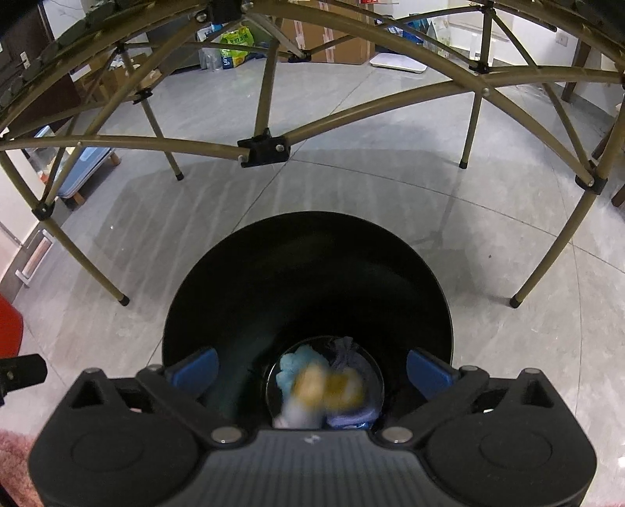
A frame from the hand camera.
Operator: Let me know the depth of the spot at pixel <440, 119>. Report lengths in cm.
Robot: Roughly 82.6 cm.
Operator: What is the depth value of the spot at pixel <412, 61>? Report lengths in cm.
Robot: Roughly 117.6 cm.
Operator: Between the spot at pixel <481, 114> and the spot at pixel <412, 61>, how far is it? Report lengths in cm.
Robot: Roughly 64.8 cm.
